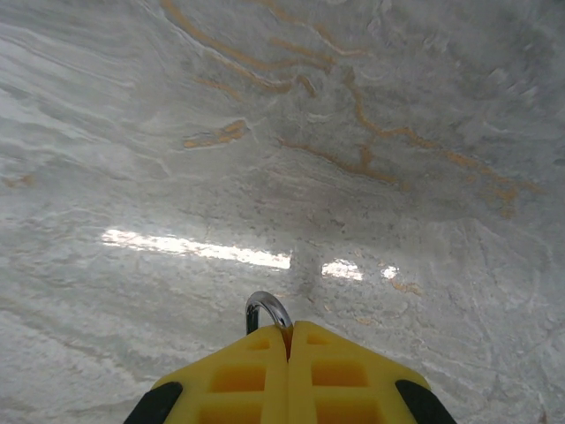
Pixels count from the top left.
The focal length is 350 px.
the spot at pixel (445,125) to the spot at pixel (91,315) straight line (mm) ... 160
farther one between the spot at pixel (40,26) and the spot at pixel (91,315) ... spot at pixel (91,315)
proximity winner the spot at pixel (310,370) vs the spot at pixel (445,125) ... spot at pixel (310,370)
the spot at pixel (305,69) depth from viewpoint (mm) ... 112
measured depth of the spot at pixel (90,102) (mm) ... 121
